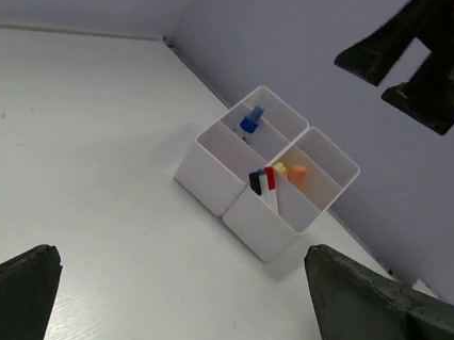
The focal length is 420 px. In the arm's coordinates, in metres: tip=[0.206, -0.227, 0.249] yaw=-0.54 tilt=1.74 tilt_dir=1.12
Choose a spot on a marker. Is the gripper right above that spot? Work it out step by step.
Marker: at (248, 126)
Spot straight below the gripper: below the image
Gap right in the image ≈ 0.150 m
Gap up in the image ≈ 0.403 m
Image right, in the arm's axes = (cos(yaw), sin(yaw)) = (cos(-0.54), sin(-0.54)) = (0.858, -0.514)
Image up, in the arm's axes = (-sin(yaw), cos(yaw)) = (0.514, 0.858)
Move = gap right × image right + gap up × image up = 0.150 × (0.858, -0.514) + 0.403 × (0.514, 0.858) = (0.336, 0.269) m
Goal = tip + move = (0.206, -0.227) + (0.336, 0.269) = (0.542, 0.042) m
Distance to move = √(0.336² + 0.269²) = 0.430 m
Lined up (within 0.02 m)? 0.430 ≥ 0.02, so no
